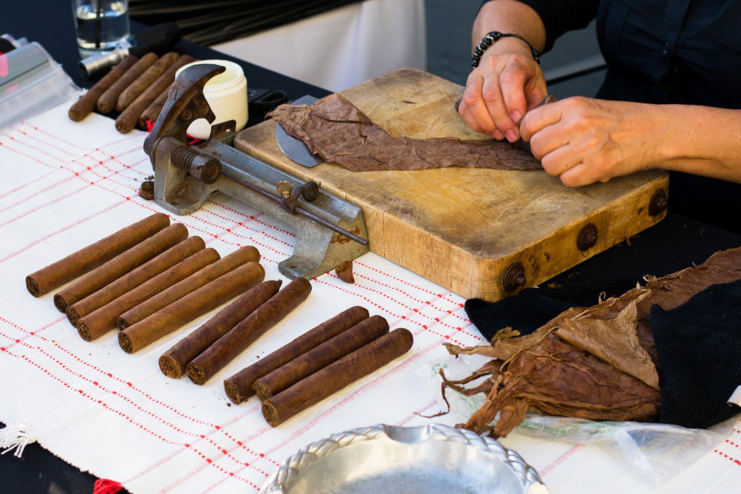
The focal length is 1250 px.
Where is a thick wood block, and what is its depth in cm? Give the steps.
Pixel: (466, 199)
Edges: (238, 134), (638, 232)
Apparent size = √((638 − 238)² + (232 − 134)²) = 412 px
Real size ≈ 36.6 cm
Depth = focal length × real size ÷ apparent size = 1250 × 36.6 ÷ 412 = 111.0 cm
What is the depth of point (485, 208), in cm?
110.0
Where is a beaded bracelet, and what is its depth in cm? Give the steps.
Pixel: (492, 40)
Edges: (473, 50), (531, 44)
Apparent size = √((531 − 473)² + (50 − 44)²) = 58 px
Real size ≈ 6.3 cm
Depth = focal length × real size ÷ apparent size = 1250 × 6.3 ÷ 58 = 135.8 cm
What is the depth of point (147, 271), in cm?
108.4
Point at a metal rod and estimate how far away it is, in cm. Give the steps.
Pixel: (297, 208)
Edges: (222, 173), (366, 243)
Apparent size = √((366 − 222)² + (243 − 173)²) = 160 px
Real size ≈ 14.4 cm
Depth = focal length × real size ÷ apparent size = 1250 × 14.4 ÷ 160 = 112.5 cm
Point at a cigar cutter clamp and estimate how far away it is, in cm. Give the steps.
Pixel: (246, 181)
Edges: (157, 119), (355, 257)
Apparent size = √((355 − 157)² + (257 − 119)²) = 241 px
Real size ≈ 22.7 cm
Depth = focal length × real size ÷ apparent size = 1250 × 22.7 ÷ 241 = 117.7 cm
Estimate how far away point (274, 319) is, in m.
1.034
